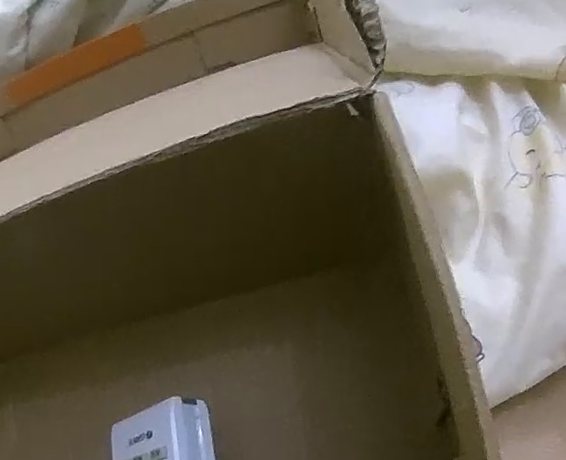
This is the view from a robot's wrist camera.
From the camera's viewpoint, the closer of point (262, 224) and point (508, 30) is point (262, 224).
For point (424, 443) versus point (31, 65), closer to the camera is point (424, 443).
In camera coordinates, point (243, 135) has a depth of 6 inches.
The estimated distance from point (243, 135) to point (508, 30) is 8 inches.
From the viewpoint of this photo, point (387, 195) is 7 inches away.
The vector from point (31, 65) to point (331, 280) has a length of 10 inches.
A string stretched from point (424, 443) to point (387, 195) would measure 4 inches.
